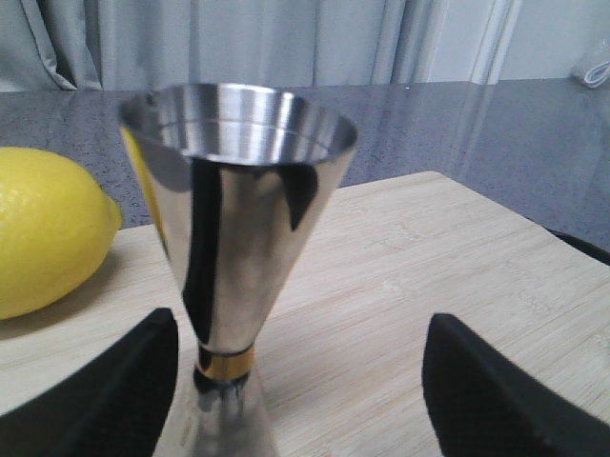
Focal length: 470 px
gripper axis vs the lemon: inside 5 centimetres?
no
What tool-frame translation puts the tip on the jigger (centimetres)? No need to be exact.
1 centimetre to the left, 5 centimetres up, 3 centimetres back
Along the gripper's pointing direction, would the lemon lie beyond a 9.2 centimetres advance?
no
